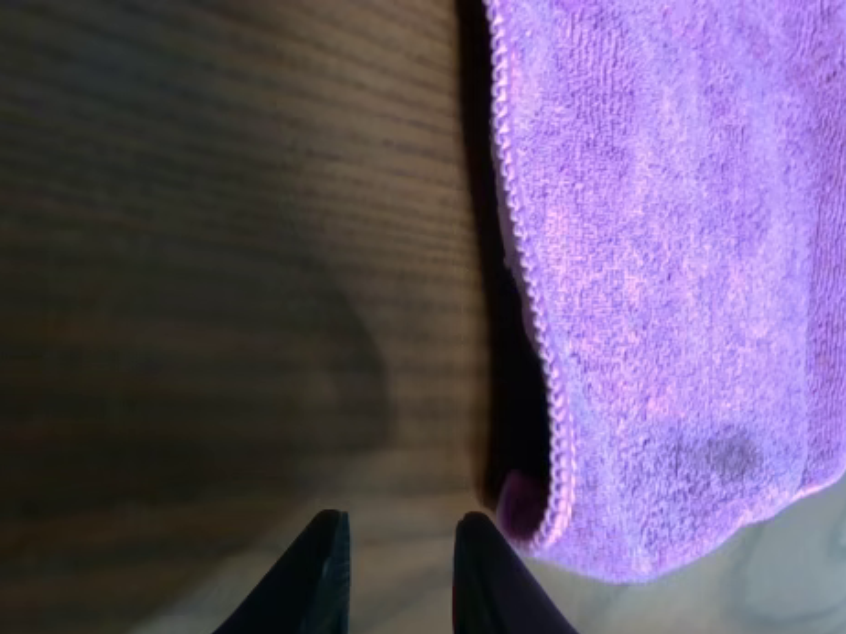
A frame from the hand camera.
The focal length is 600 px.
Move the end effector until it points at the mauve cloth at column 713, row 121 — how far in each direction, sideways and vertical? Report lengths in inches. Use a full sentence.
The in-plane displacement between the gripper axis and the mauve cloth amounts to 3.7 inches right and 2.0 inches up.
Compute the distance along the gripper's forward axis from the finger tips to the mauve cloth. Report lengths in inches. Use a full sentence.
Only counting the approach direction, the mauve cloth is forward of the fingertip plane by 4.4 inches.
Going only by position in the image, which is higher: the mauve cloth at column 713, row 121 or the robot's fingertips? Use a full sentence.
The mauve cloth at column 713, row 121 is higher in the image.
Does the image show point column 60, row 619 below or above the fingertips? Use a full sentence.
In the image, point column 60, row 619 is below the fingertips.
